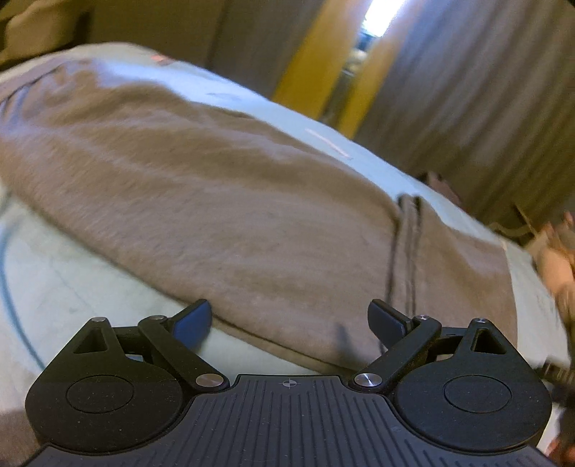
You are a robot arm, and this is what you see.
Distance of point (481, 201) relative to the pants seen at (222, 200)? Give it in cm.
Estimated: 150.9 cm.

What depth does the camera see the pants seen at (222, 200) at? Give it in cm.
I'd estimate 23.9 cm.

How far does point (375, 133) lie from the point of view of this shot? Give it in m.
I'd say 1.165 m.

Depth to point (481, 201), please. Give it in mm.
Depth: 1221 mm.

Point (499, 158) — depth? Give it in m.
That's 1.054 m.

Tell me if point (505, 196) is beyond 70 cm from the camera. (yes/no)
Yes

